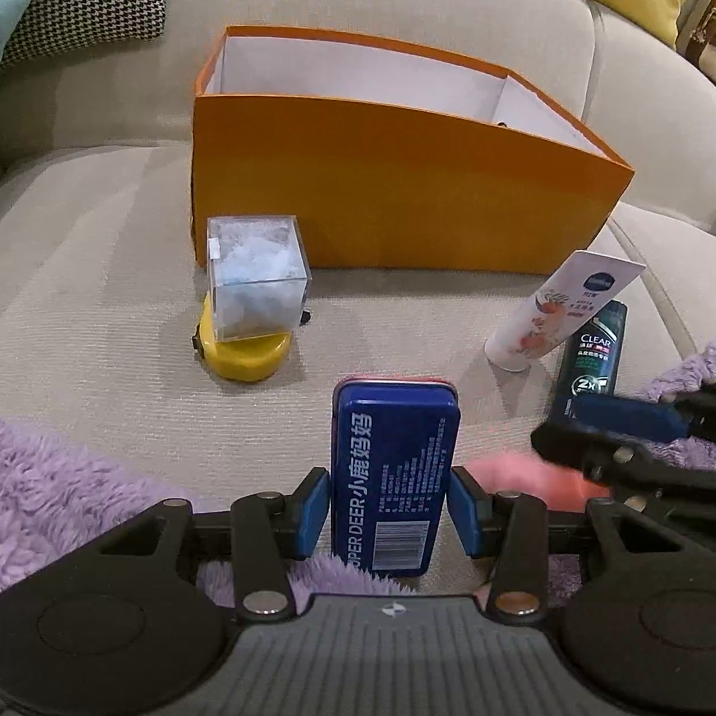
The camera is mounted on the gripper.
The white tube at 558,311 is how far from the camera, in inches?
Estimated at 8.9 inches.
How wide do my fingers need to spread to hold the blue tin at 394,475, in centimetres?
3.7 centimetres or so.
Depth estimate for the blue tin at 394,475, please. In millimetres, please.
The blue tin at 394,475 sits about 130 millimetres away.
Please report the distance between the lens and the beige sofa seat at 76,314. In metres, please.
Somewhere near 0.210 metres.
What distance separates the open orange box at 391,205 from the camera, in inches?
Roughly 9.5 inches from the viewpoint.
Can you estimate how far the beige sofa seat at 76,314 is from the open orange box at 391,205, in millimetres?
It comes to 209 millimetres.
